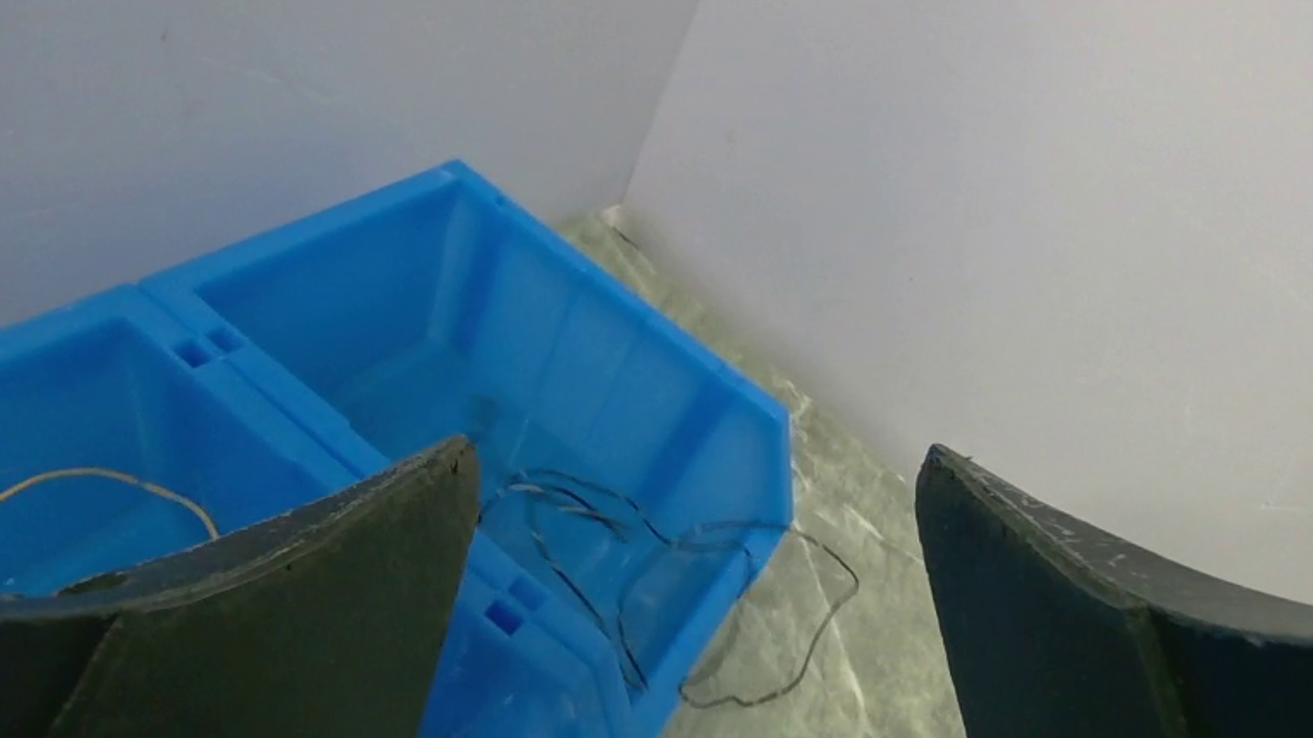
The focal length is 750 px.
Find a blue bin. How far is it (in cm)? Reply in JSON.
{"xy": [412, 317], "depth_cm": 38.9}
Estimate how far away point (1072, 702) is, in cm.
8.1
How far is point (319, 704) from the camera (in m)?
0.09
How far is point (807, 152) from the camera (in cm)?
49.1
